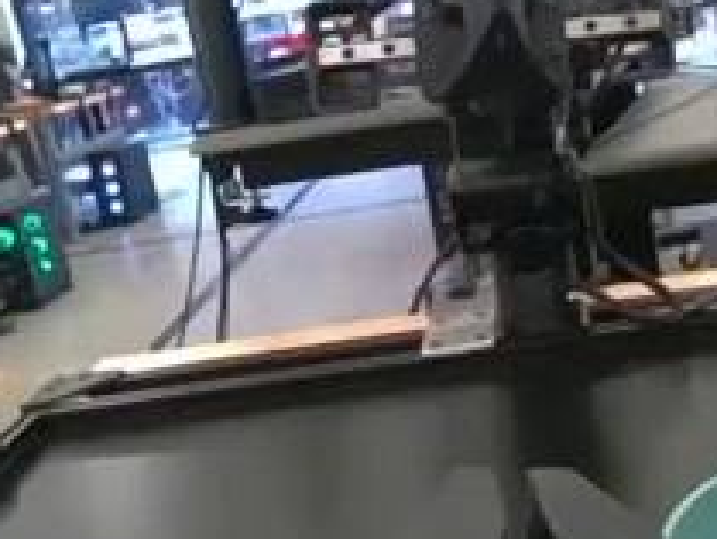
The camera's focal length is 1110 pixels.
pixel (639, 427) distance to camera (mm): 629
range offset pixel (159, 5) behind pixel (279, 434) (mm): 4878
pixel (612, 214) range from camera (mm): 1138
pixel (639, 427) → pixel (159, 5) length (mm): 5293
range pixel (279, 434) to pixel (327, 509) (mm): 134
